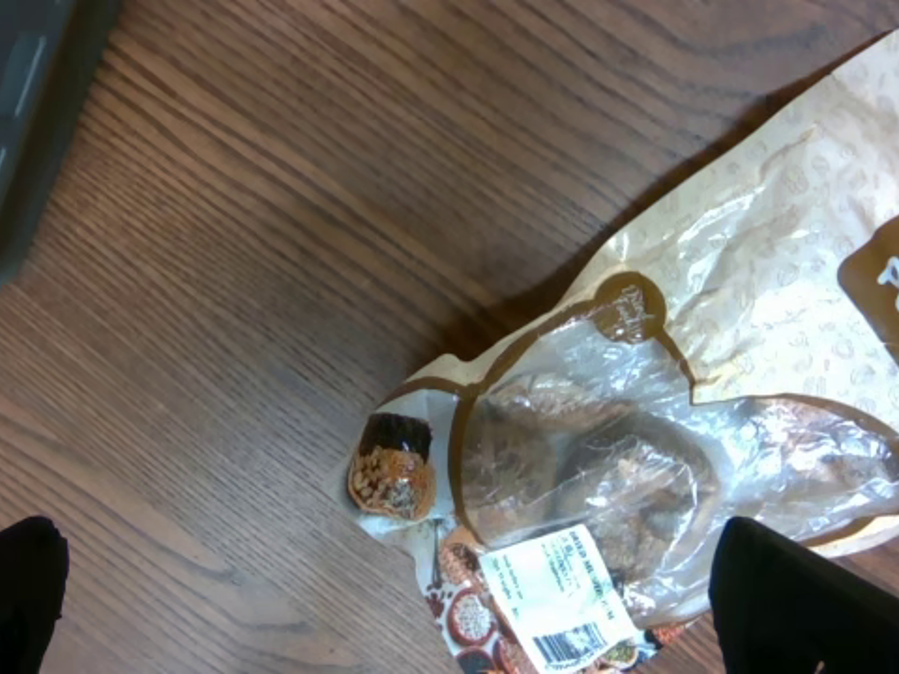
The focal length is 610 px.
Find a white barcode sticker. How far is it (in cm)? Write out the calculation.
Location: (549, 581)
Edges: (510, 623), (608, 575)
Size in pixels = sqrt((608 - 510)^2 + (623 - 575)^2) = 109 px
True size: about 3.8 cm
Depth = focal length * true size / size in pixels = 610 * 3.8 / 109 = 21.3 cm
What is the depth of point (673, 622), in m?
0.210
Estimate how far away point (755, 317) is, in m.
0.179
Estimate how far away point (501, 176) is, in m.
0.211
